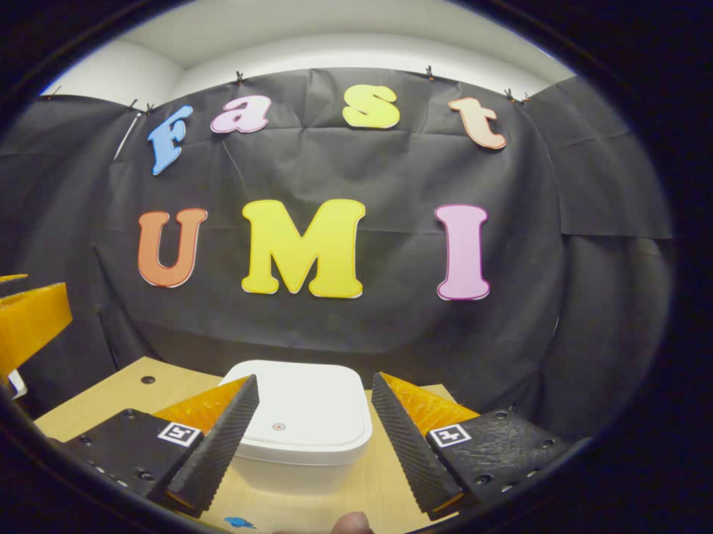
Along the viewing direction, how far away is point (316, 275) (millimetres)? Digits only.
635
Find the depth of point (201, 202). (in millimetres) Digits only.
628
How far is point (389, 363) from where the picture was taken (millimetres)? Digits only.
647
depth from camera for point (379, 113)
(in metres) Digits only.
0.653
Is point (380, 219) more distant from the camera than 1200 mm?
no
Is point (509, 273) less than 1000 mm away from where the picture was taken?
yes
